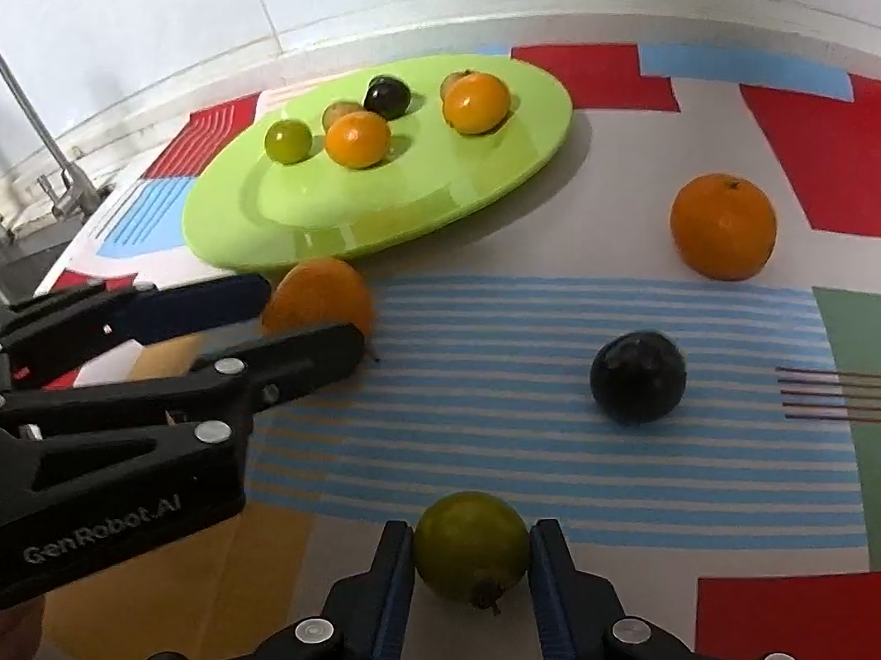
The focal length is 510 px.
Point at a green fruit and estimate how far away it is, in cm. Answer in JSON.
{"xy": [470, 544], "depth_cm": 11.1}
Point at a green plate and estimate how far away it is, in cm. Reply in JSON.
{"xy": [254, 212], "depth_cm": 24.0}
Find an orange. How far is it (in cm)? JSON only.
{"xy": [722, 219], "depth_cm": 15.1}
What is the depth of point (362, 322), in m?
0.161
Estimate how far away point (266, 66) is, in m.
0.323
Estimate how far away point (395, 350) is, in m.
0.178
